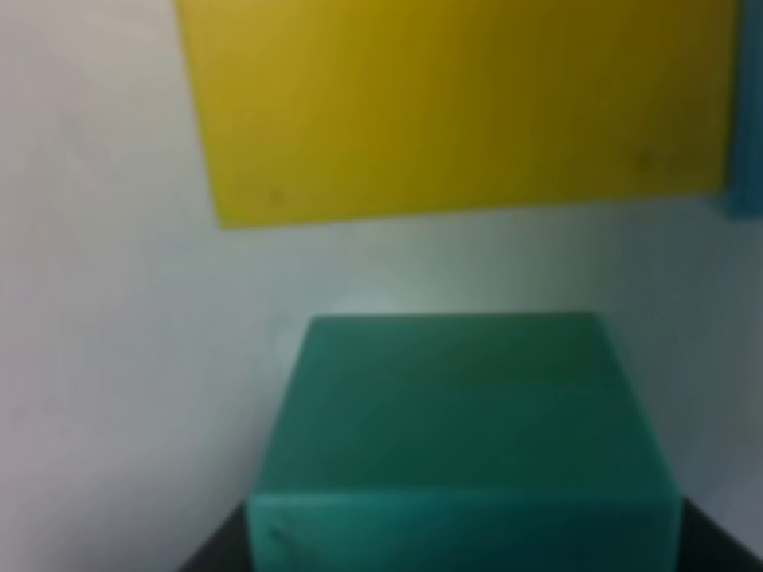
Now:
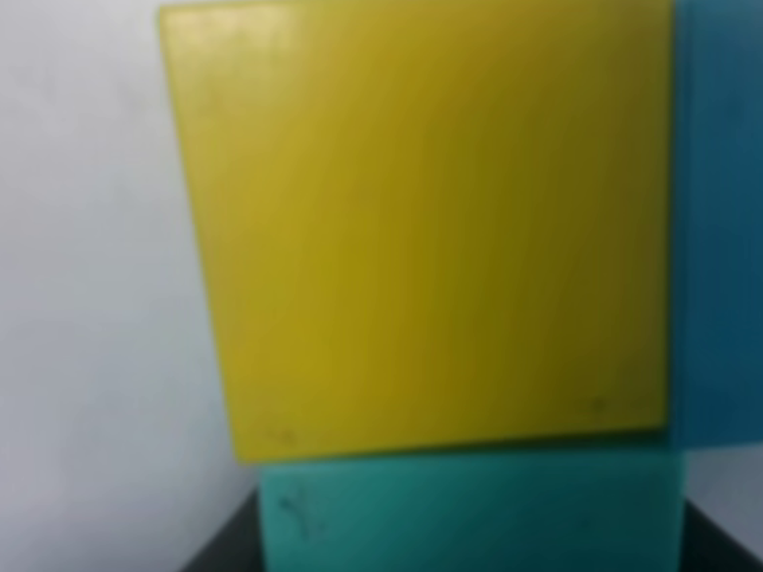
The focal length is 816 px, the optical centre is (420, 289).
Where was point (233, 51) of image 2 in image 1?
out of view
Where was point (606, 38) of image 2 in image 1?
out of view
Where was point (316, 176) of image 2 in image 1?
out of view
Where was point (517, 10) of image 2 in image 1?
out of view
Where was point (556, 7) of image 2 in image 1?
out of view
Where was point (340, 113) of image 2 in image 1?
out of view
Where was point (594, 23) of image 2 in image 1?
out of view
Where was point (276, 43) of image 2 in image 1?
out of view
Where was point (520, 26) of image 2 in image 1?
out of view
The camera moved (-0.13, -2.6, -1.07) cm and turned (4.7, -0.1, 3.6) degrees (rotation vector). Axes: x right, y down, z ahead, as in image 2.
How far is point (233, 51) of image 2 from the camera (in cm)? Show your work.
Match in image 1: out of view, so can't triangulate
Depth by eye ≈ 7.6 cm
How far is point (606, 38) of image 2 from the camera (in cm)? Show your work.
Match in image 1: out of view, so can't triangulate
Depth by eye ≈ 7.7 cm
